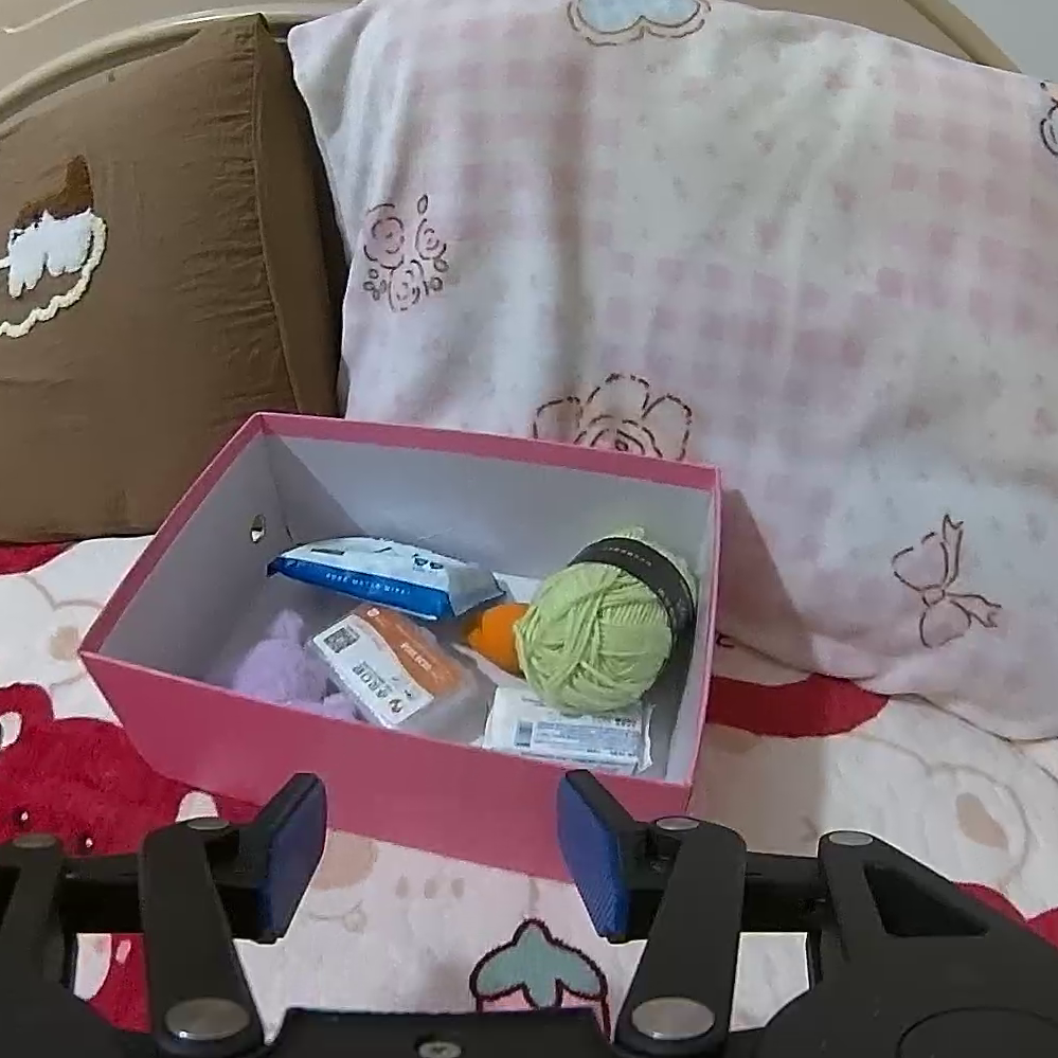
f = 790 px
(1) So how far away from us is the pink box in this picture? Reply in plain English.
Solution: About 46.9 cm.
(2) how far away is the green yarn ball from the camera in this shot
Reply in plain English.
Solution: 37.7 cm, roughly.
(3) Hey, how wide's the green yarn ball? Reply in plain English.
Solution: Somewhere near 7.4 cm.
